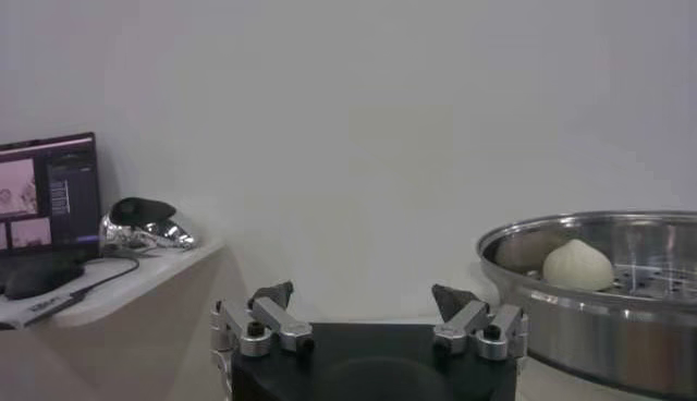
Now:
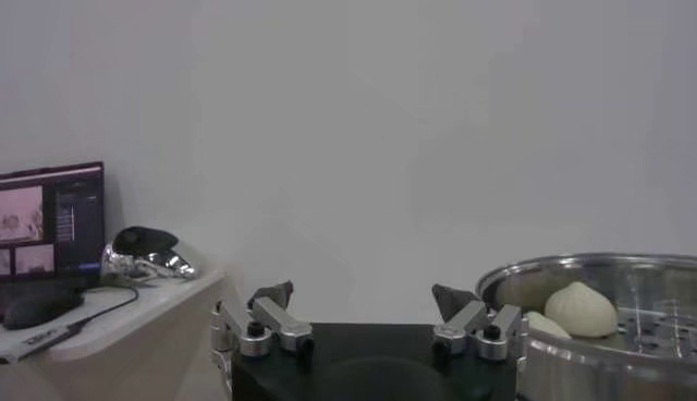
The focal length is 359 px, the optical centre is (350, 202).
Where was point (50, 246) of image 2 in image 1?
[46, 220]
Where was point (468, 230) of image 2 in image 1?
[467, 194]
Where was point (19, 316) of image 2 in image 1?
[20, 287]
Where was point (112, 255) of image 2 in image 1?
[110, 227]
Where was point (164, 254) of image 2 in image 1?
[163, 224]
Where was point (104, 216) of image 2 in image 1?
[98, 188]
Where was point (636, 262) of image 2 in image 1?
[634, 219]
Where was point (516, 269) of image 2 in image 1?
[516, 229]
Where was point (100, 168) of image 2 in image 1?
[91, 139]
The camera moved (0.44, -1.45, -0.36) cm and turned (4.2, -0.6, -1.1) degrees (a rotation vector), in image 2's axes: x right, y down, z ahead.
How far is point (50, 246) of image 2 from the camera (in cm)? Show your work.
Same point in image 1: (46, 220)
Lens distortion: small
With the camera's turn undone = (46, 220) rotated by (-4.2, 0.6, 1.1) degrees = (50, 240)
Shift in y = 240 - 246 = -6 px, too small to triangulate
Depth ~ 77.1 cm
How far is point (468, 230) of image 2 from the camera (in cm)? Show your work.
Same point in image 1: (467, 194)
Lens distortion: small
With the camera's turn undone = (467, 194) rotated by (-4.2, 0.6, 1.1) degrees = (471, 223)
Shift in y = 223 - 230 = -7 px, too small to triangulate
Depth ~ 67.7 cm
